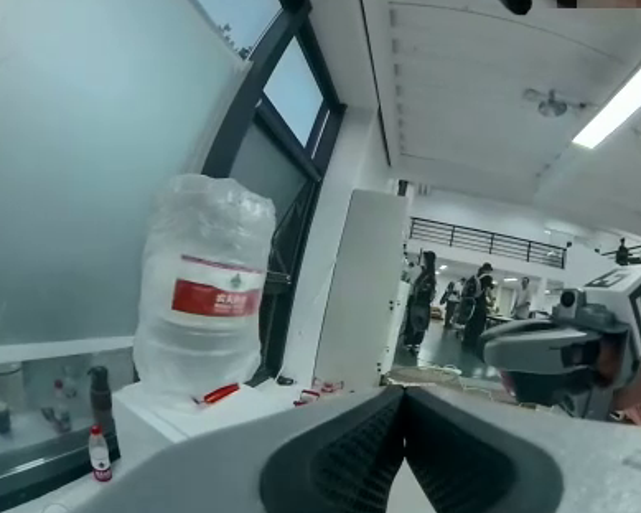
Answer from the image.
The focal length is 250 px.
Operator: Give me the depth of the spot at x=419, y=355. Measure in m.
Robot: approximately 3.3 m
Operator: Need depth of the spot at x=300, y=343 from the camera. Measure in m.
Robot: approximately 1.8 m
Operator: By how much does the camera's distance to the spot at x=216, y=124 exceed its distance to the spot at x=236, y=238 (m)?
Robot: approximately 0.5 m
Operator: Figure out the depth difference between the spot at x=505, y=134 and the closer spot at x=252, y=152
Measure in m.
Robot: approximately 0.5 m
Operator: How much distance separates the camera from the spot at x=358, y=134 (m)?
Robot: approximately 1.9 m
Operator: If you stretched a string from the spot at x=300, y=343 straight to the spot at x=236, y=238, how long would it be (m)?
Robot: approximately 1.4 m
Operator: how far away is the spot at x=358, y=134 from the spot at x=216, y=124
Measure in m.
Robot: approximately 1.3 m
